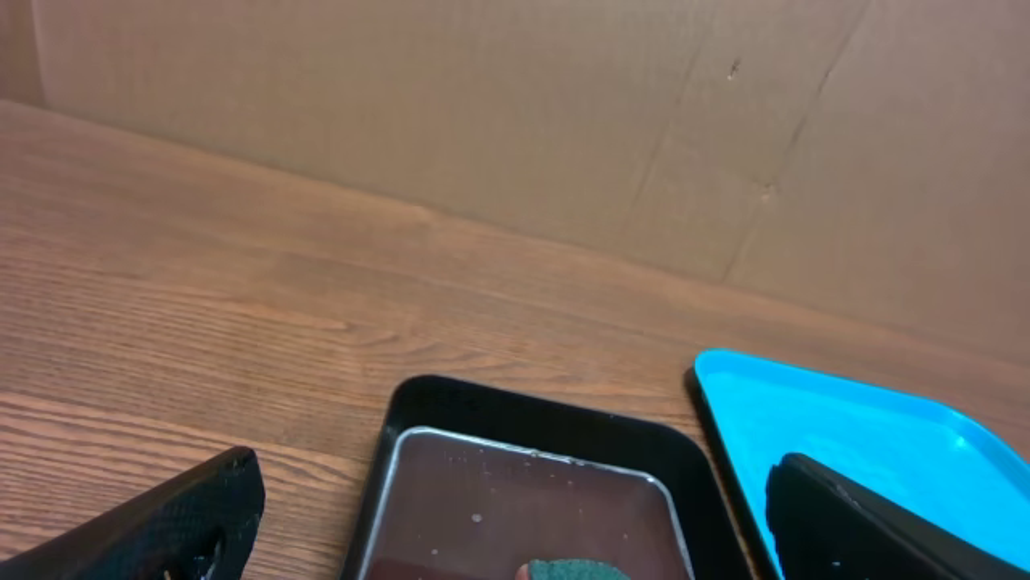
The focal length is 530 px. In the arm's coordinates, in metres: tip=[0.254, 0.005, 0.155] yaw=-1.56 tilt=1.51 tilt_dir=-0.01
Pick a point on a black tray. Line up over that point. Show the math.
Black tray: pixel (453, 405)
Where the gripper would land: below the image
Offset right in the image ≈ 0.002 m
Offset up in the image ≈ 0.170 m
Image right, in the arm's axes = (cos(yaw), sin(yaw)) = (cos(-1.56), sin(-1.56)) = (0.011, -1.000)
Image up, in the arm's axes = (-sin(yaw), cos(yaw)) = (1.000, 0.011)
Move = offset right × image right + offset up × image up = 0.002 × (0.011, -1.000) + 0.170 × (1.000, 0.011) = (0.170, 0.000) m
Goal = tip + move = (0.254, 0.005) + (0.170, 0.000) = (0.424, 0.005) m
Length of the move = √(0.170² + 0.000²) = 0.170 m
Lined up before moving (within 0.02 m)? 0.170 ≥ 0.02, so no
